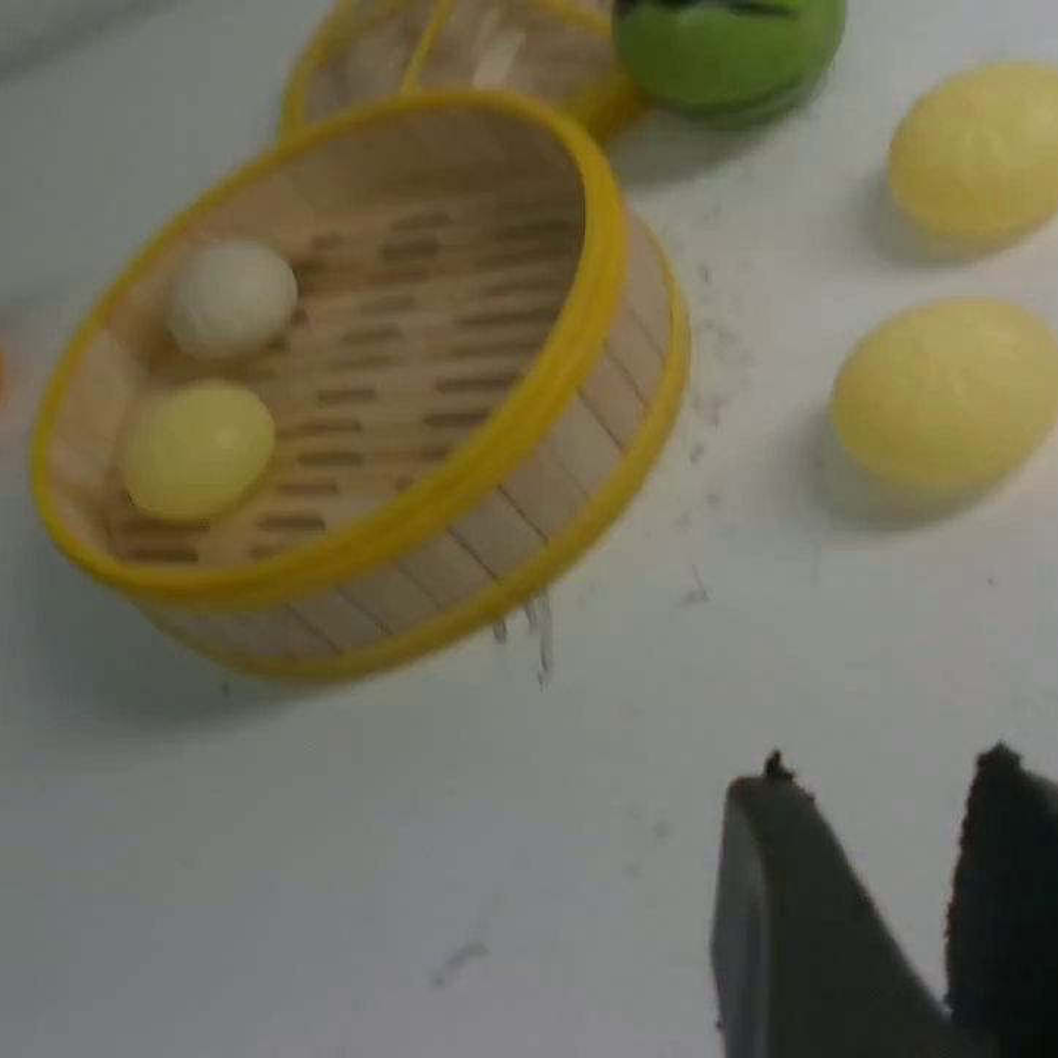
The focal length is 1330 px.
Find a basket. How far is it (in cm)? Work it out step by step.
Location: (468, 379)
Endpoints: (96, 575), (632, 218)
Apparent span = √((632 - 96)² + (575 - 218)²) = 644 px
Physical span ≈ 19.1 cm
Distance from the camera = focal length · physical span / apparent span = 1330 · 19.1 / 644 = 39.4 cm
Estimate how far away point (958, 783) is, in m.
0.307
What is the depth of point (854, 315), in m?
0.390
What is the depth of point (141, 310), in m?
0.509
